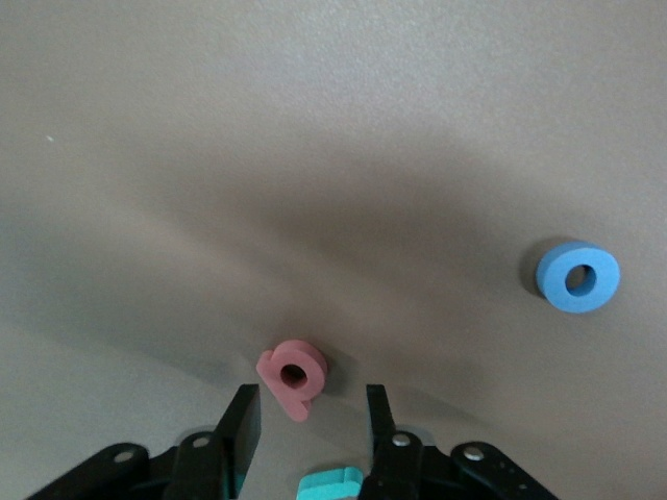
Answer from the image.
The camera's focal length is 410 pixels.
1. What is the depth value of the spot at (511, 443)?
around 17.1 cm
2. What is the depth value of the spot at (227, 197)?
around 14.8 cm
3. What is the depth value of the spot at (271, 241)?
around 15.1 cm
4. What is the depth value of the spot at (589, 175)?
around 13.4 cm
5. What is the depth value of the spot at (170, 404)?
around 18.1 cm
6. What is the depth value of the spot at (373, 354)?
around 16.3 cm
